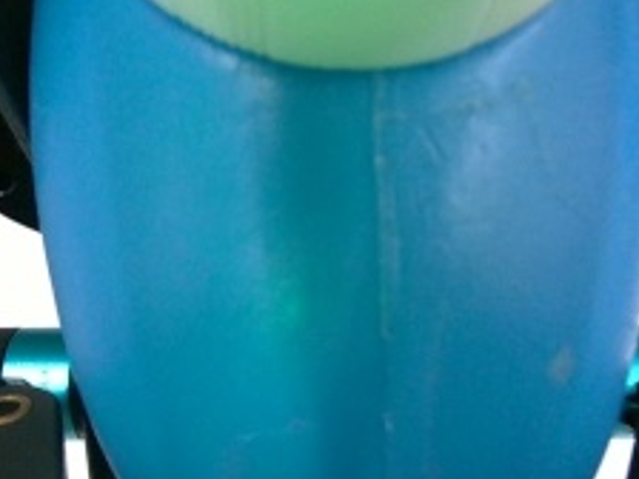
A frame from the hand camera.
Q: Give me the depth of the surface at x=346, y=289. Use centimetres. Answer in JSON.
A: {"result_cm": 5.0}
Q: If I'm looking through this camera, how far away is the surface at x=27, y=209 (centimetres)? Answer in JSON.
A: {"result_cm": 7.4}
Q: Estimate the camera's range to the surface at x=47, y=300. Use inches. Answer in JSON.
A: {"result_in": 12.1}
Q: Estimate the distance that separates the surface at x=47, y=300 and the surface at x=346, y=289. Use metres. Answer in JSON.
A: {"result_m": 0.296}
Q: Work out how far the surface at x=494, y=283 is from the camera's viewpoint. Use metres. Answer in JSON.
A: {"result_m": 0.053}
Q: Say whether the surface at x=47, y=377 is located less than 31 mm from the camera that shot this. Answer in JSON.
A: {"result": false}
